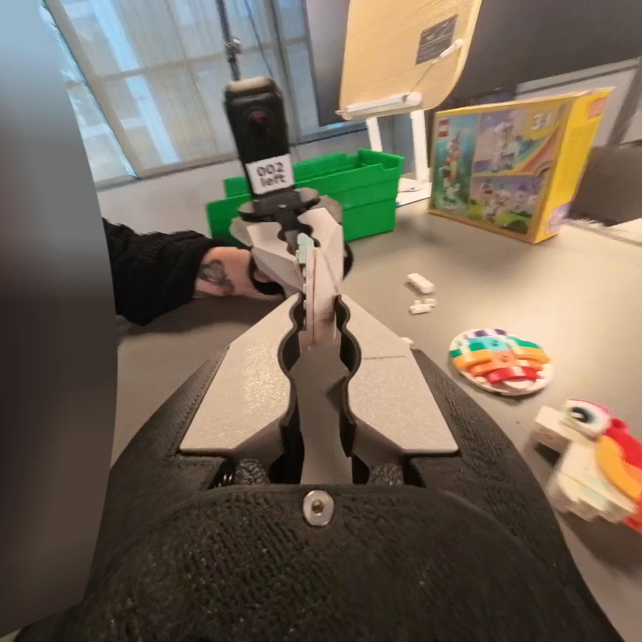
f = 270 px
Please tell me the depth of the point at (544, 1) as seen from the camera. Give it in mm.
Estimated at 1189 millimeters.

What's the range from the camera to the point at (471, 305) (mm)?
Roughly 262 millimeters.

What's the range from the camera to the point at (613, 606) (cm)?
Roughly 10.6 centimeters.

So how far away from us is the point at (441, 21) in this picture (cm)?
About 39.2 centimeters from the camera.

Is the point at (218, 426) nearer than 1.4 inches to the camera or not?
No

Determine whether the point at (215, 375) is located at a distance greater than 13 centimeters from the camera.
No

